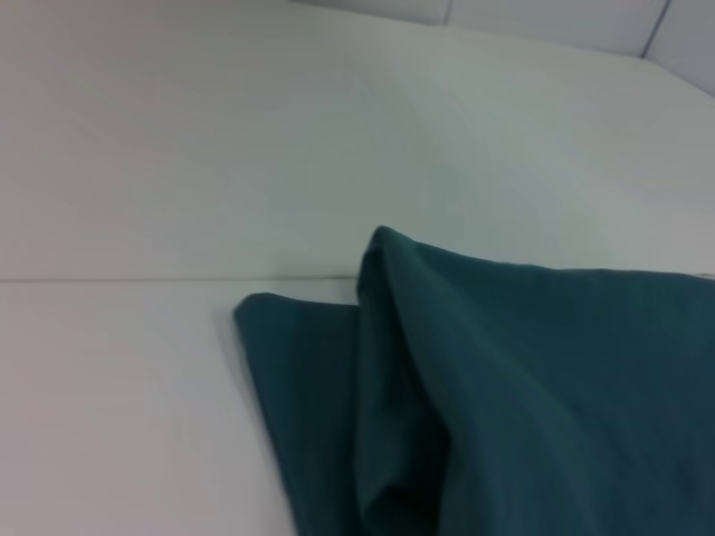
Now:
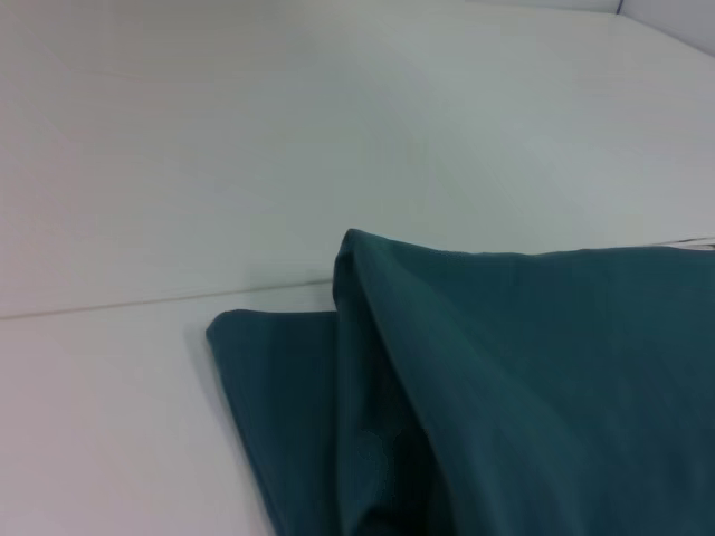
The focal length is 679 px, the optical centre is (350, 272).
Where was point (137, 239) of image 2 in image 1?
[170, 221]
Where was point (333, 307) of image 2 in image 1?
[356, 301]
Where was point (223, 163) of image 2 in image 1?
[256, 159]
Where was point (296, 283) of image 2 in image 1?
[321, 276]
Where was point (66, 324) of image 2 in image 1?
[98, 293]
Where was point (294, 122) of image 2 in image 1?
[325, 127]
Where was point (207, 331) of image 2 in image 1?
[234, 311]
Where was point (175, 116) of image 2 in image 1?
[211, 111]
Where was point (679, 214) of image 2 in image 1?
[696, 249]
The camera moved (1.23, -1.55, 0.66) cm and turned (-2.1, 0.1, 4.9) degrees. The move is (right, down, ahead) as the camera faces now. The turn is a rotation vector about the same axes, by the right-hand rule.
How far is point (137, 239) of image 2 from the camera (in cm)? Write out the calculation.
Match in image 1: (170, 221)
Lens distortion: small
With the camera's turn undone = (170, 221) rotated by (2.1, -0.1, -4.9) degrees = (163, 212)
Parallax in y = 212 - 239 = -27 px
Pixels from centre = 212 - 272 = -60 px
Depth = (focal length · move down - pixels from centre · move ahead) / parallax = (679 · (-1.55) - (-60) · 0.66) / (-27) = (-1052.45 - (-39.6)) / (-27) = -1012.85 / (-27) = 37.5 cm
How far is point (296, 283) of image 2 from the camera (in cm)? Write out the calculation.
Match in image 1: (321, 276)
Lens distortion: small
With the camera's turn undone = (321, 276) rotated by (2.1, -0.1, -4.9) degrees = (319, 254)
Parallax in y = 254 - 283 = -29 px
Pixels from centre = 254 - 272 = -18 px
Depth = (focal length · move down - pixels from centre · move ahead) / parallax = (679 · (-1.55) - (-18) · 0.66) / (-29) = (-1052.45 - (-11.88)) / (-29) = -1040.57 / (-29) = 35.9 cm
